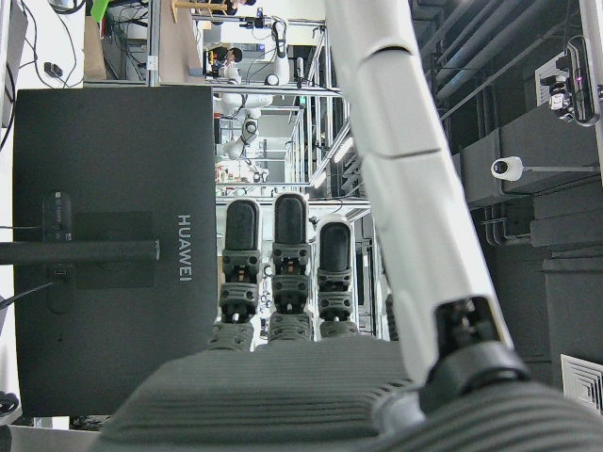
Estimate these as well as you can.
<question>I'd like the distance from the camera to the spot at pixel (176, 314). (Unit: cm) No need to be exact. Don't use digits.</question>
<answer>Seventy centimetres.</answer>
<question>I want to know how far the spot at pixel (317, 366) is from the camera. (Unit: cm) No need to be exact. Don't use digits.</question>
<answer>Fourteen centimetres.</answer>
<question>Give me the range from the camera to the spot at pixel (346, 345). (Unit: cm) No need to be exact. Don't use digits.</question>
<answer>Sixteen centimetres.</answer>
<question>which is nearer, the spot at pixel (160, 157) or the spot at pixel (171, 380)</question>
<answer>The spot at pixel (171, 380).</answer>
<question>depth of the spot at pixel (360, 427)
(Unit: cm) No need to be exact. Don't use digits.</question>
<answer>Eleven centimetres.</answer>
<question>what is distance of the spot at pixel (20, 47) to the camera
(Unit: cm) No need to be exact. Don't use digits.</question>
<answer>Seventy-eight centimetres.</answer>
